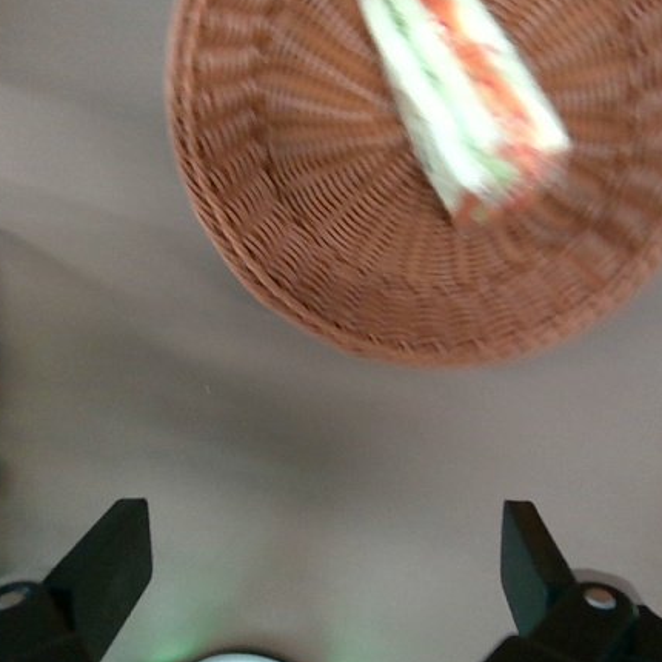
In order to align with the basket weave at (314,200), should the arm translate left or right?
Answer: Left
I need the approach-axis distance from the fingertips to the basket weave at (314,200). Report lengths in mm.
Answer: About 227 mm
